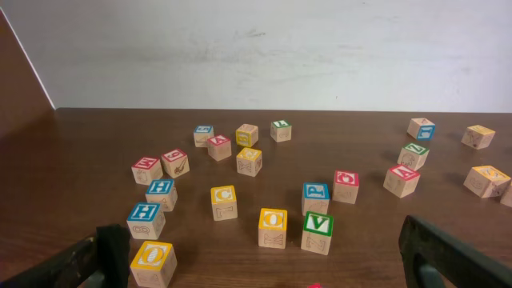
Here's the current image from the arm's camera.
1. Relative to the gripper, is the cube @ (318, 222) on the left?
no
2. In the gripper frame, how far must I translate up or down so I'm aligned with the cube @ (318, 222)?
It's 12.8 centimeters down.
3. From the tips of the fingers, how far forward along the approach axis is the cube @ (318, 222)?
Still 14.5 centimeters.
